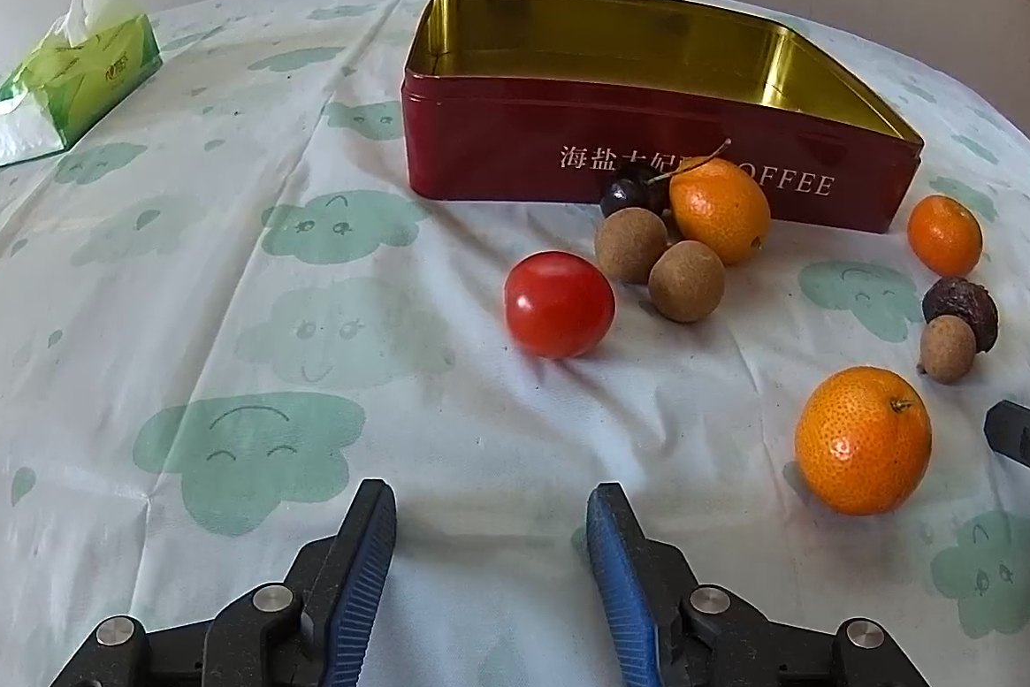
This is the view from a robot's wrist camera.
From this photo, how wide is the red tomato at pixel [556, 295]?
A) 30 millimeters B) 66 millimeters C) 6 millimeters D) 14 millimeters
A)

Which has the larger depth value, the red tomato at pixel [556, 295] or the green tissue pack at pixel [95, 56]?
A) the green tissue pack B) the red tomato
A)

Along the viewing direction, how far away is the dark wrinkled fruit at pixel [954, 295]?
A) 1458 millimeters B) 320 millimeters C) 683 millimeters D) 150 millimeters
D)

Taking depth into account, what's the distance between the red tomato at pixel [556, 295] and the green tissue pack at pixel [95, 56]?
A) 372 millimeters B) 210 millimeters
A)

